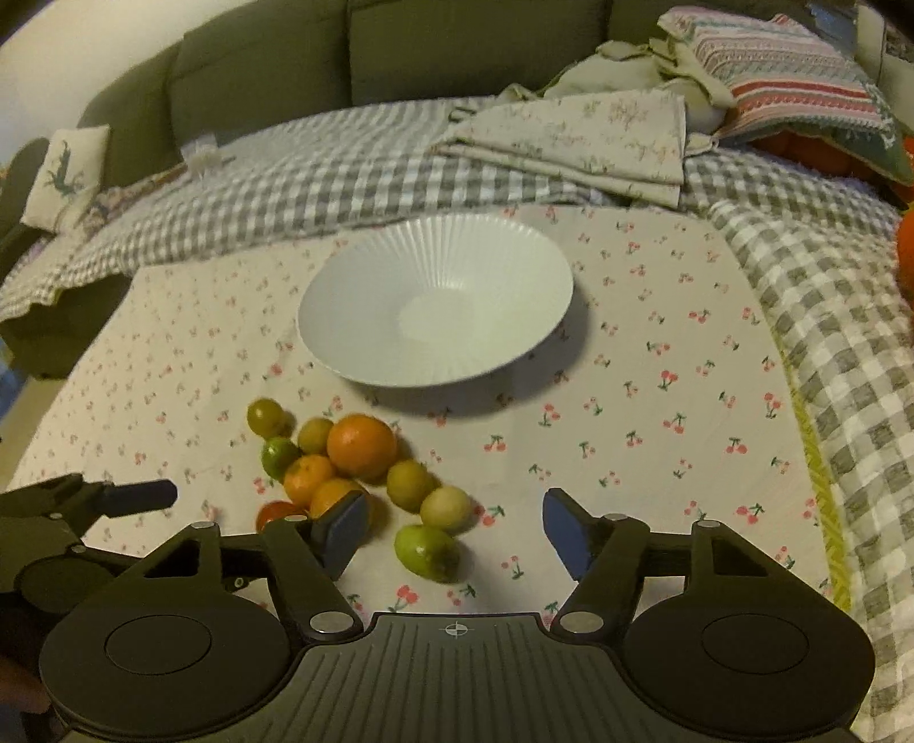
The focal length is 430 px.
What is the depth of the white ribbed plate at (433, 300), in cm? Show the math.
Physical size ≈ 20.8 cm
Edge pixels: (299, 331), (570, 269)
Size in the image = √((570 − 299)² + (331 − 269)²) = 278 px
Distance from the camera = focal length × physical size / size in the image = 430 × 20.8 / 278 = 32.2 cm
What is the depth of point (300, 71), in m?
0.752
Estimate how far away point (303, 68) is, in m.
0.747
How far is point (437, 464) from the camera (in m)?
0.259
